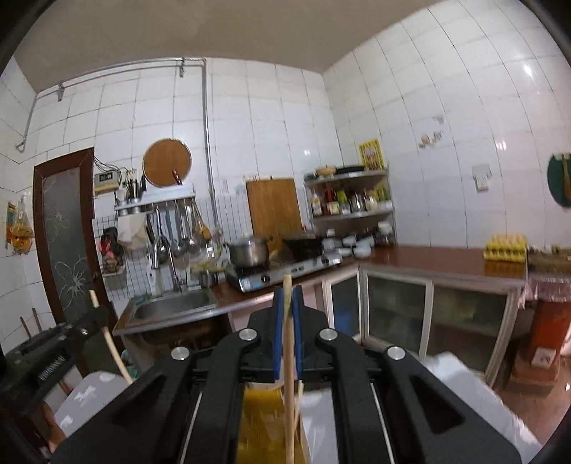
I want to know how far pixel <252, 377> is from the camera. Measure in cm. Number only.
6.5
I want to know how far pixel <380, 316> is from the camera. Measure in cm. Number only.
135.3
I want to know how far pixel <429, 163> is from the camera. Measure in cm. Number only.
133.6
